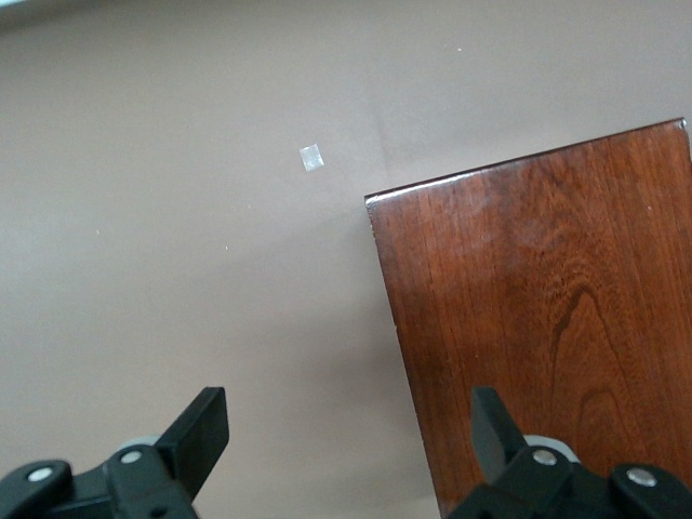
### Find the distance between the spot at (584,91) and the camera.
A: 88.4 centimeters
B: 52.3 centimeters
B

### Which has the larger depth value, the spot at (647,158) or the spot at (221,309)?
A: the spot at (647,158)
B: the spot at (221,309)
B

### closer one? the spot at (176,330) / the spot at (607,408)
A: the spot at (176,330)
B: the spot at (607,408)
B

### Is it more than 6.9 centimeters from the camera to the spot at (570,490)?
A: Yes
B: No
A

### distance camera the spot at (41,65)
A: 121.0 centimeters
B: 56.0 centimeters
B

